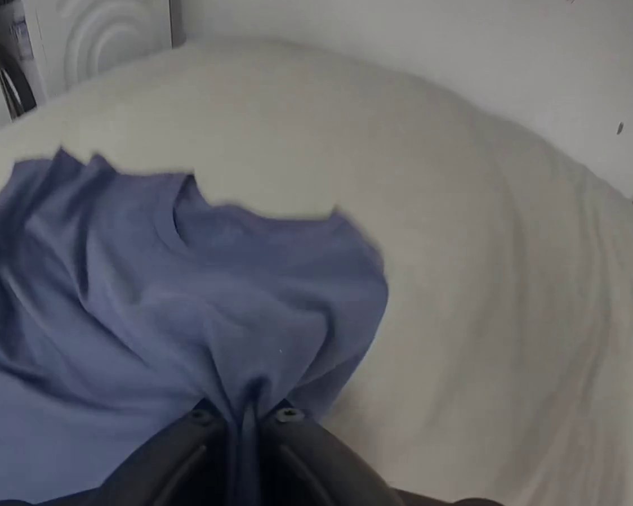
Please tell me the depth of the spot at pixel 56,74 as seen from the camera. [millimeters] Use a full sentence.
From where the picture was taken, the spot at pixel 56,74 is about 527 millimeters away.

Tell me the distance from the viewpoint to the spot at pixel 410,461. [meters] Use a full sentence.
The spot at pixel 410,461 has a depth from the camera of 0.180 meters.

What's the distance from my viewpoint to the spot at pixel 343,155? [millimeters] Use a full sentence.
In camera coordinates, the spot at pixel 343,155 has a depth of 403 millimeters.

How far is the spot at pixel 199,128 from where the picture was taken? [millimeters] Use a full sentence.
Seen from the camera, the spot at pixel 199,128 lies at a depth of 400 millimeters.

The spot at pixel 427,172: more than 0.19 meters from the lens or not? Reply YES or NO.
YES

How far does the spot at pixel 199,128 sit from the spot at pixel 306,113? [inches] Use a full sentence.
The actual distance between the spot at pixel 306,113 and the spot at pixel 199,128 is close to 6.7 inches.

